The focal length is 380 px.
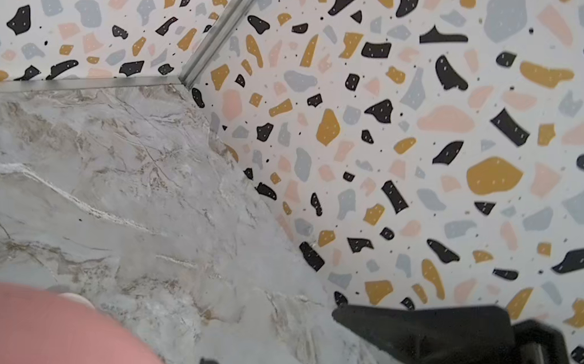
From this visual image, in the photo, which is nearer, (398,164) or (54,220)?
(54,220)

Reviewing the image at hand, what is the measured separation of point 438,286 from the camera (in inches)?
29.63

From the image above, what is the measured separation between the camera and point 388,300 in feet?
2.583

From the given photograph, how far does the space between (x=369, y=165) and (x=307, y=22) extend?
269 millimetres

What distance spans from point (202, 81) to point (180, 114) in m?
0.149

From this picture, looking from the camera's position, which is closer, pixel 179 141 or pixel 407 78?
pixel 179 141

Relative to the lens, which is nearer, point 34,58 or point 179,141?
point 34,58

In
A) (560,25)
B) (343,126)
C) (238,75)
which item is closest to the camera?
(560,25)

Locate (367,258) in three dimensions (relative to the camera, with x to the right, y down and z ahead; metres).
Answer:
(0.128, 0.131, 0.784)

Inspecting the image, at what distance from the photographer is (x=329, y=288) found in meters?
0.820

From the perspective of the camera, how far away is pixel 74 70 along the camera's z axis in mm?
555

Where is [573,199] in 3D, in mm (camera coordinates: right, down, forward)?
(382, 20, 674)

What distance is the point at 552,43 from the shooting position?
646mm

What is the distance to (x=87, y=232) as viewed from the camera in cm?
42.4

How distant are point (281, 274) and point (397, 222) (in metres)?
0.229

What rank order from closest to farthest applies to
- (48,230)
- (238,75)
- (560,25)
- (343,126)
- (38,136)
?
(48,230)
(38,136)
(560,25)
(343,126)
(238,75)

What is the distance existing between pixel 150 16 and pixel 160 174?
253 mm

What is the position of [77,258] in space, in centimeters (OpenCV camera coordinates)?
(-24.3, 8.3, 39.7)

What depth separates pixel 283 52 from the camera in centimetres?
75.5

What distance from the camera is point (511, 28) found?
654mm

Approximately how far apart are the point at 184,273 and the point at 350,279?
38.8 centimetres

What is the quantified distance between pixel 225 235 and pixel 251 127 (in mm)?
273

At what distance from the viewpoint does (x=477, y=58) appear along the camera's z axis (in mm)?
672
